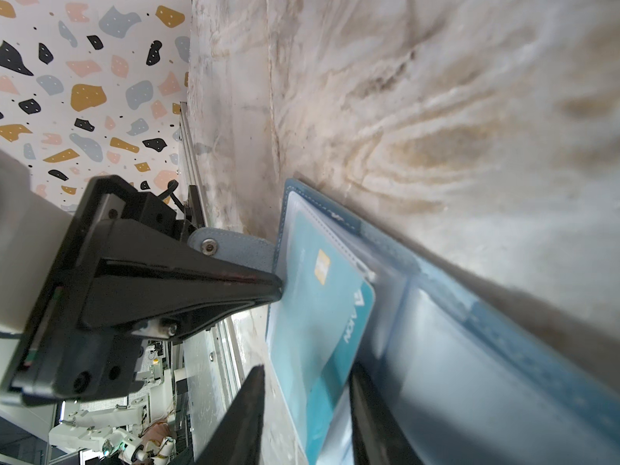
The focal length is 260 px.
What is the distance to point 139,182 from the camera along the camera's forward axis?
0.603 meters

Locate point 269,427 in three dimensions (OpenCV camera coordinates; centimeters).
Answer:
(-2.9, 12.9, 18.5)

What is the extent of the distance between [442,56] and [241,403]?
0.337 feet

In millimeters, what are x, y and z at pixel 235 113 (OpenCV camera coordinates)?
(-62, -93, 215)

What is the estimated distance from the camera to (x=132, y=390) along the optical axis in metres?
0.143

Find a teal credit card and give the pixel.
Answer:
(314,322)

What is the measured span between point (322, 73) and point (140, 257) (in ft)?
0.361

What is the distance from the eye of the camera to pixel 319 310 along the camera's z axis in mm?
102

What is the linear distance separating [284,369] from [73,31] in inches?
22.07

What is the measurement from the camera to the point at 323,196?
0.364 ft

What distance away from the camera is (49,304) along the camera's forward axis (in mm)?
110

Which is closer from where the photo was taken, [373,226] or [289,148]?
[373,226]

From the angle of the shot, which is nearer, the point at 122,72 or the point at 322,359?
the point at 322,359

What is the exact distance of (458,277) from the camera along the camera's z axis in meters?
0.067

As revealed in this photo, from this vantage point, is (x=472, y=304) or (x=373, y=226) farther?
(x=373, y=226)

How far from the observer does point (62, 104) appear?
0.447m

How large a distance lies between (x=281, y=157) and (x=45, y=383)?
0.135m

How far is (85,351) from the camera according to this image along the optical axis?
108 mm
